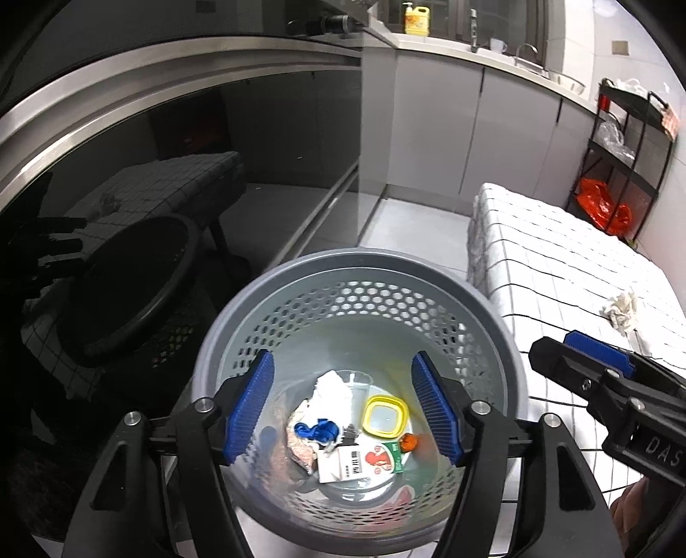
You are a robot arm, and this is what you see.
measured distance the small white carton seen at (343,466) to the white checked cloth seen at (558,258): 17 inches
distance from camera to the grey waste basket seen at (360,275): 11 inches
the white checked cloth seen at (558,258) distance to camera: 12 inches
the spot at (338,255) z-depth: 10 inches
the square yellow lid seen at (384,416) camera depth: 15 inches
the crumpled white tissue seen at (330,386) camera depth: 14 inches
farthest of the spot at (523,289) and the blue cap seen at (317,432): the blue cap seen at (317,432)
